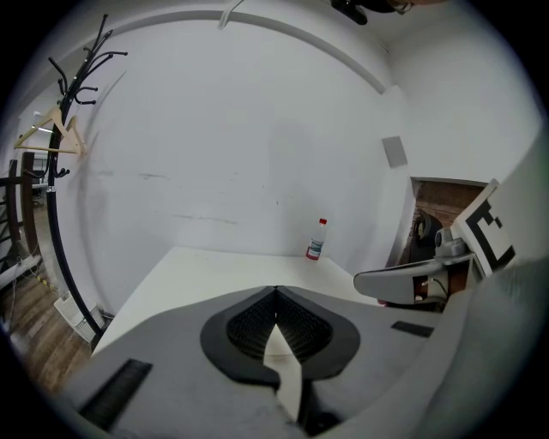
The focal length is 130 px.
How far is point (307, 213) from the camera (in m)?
0.642
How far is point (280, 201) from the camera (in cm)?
59.1
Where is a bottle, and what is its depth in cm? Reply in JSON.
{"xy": [319, 237], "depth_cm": 56.5}
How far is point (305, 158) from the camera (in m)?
0.583
